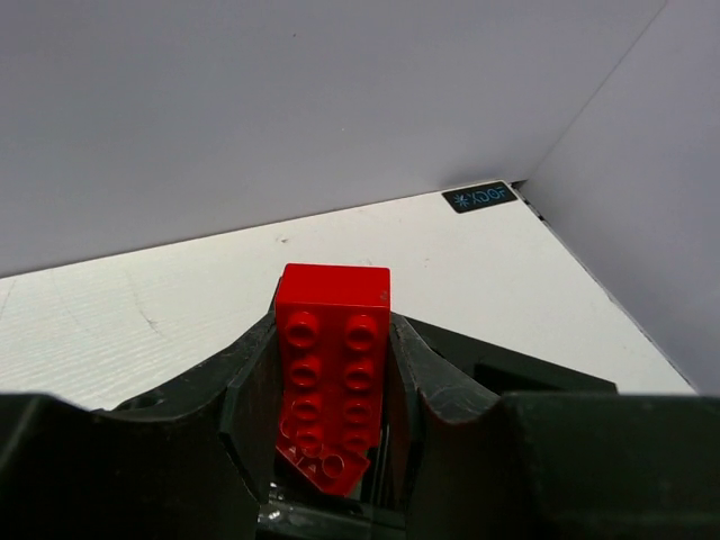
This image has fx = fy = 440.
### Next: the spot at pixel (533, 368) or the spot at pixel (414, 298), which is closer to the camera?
The spot at pixel (533, 368)

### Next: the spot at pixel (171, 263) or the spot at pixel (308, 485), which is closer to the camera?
The spot at pixel (308, 485)

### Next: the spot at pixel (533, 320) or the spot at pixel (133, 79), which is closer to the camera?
The spot at pixel (133, 79)

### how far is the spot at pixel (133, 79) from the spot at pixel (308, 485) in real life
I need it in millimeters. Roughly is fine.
Approx. 231 mm

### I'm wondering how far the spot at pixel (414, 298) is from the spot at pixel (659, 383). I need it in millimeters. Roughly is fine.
Approx. 263 mm

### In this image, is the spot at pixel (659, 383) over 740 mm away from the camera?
No

